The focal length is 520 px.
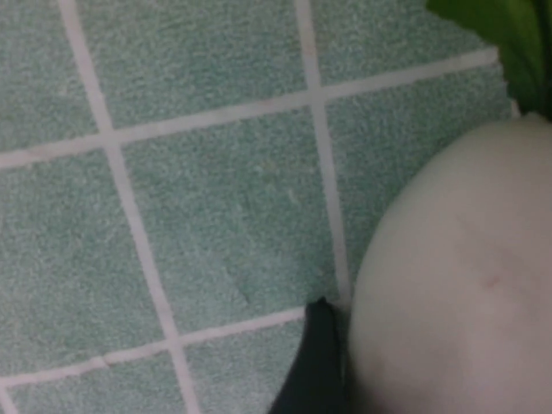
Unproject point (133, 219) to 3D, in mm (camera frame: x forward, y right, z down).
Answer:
(103, -28, 2)

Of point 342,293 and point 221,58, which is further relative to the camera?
point 342,293

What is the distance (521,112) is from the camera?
0.107 m

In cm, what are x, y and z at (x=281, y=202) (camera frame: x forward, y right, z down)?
(10.6, 0.1, -0.1)

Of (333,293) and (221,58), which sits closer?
(221,58)

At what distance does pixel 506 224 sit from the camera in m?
0.083

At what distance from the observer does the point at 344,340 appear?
0.118 meters

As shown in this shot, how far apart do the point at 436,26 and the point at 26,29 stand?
2.88 inches

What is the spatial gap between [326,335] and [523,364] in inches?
1.30

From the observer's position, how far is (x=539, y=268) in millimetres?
80

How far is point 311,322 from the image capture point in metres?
0.103

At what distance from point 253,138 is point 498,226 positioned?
0.046m

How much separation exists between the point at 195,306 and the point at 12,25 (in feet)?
0.209

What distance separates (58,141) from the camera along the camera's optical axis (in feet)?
0.314

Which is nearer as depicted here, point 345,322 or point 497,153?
point 497,153

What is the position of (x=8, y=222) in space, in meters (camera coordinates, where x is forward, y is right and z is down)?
(0.099, -0.052, 0.003)

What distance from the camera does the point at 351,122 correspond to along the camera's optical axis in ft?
0.338

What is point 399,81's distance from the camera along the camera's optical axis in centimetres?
10.2

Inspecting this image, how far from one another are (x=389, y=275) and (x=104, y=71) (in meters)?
0.062

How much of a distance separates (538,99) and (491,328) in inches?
1.92

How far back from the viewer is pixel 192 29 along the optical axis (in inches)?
3.65
